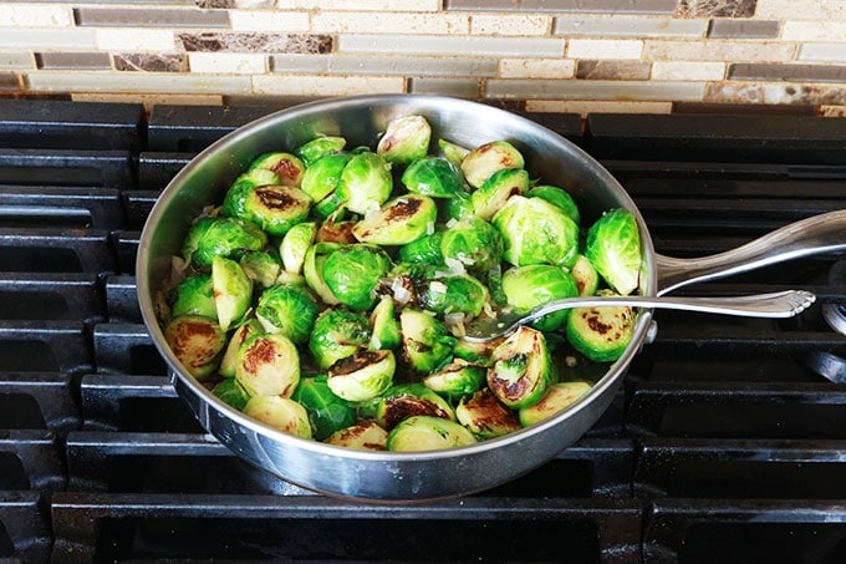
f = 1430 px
Of the brown marbled tile at [256, 42] and the seared brussels sprout at [616, 249], the lower depth value goes to the seared brussels sprout.
Measured from the camera, the metal spoon at [672, 303] is 0.780 m away.
From the camera's viewpoint, the farther of pixel [596, 338] and pixel [472, 0] is pixel [472, 0].
From the lens, the brussels sprout at [428, 435] is about 0.752 m away.
